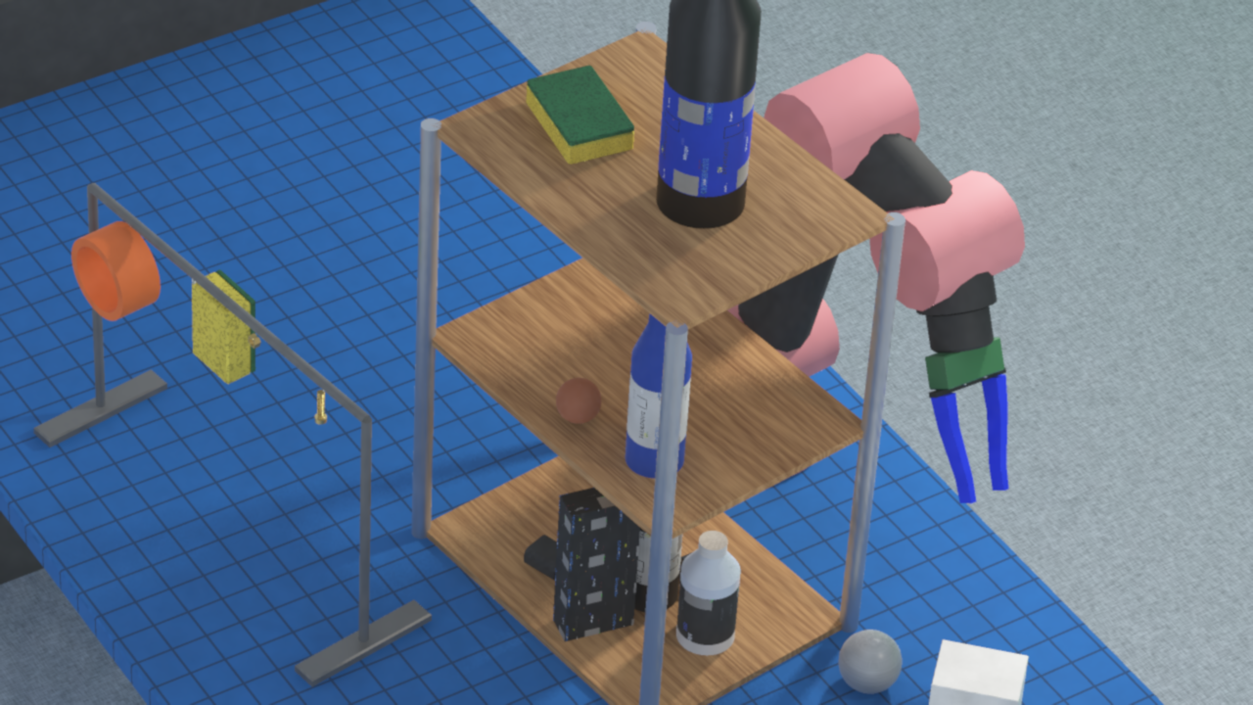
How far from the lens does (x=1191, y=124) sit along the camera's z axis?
664.2 centimetres

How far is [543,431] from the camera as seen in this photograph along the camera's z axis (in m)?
4.46

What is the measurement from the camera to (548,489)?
480.1 centimetres

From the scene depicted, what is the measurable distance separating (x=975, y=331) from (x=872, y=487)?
0.19 meters

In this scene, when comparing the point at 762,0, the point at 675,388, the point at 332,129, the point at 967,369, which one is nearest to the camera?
the point at 675,388

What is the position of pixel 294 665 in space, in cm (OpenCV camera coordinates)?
(-34.8, 32.7, 459.1)

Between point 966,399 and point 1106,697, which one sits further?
point 966,399

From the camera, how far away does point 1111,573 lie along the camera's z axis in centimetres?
588.8

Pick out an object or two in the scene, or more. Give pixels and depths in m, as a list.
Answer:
- ball [579,400]: 4.440 m
- sponge [222,330]: 4.560 m

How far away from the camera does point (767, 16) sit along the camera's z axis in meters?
6.80

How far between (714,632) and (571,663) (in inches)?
6.05

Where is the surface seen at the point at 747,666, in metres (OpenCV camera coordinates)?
(0.127, 0.330, 4.609)

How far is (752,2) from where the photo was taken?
4.15 m

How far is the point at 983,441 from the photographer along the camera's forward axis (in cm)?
607.6

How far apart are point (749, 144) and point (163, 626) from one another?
0.86 meters

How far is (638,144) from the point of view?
4379 millimetres

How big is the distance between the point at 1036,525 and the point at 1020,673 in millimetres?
1459

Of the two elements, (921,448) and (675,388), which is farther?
(921,448)
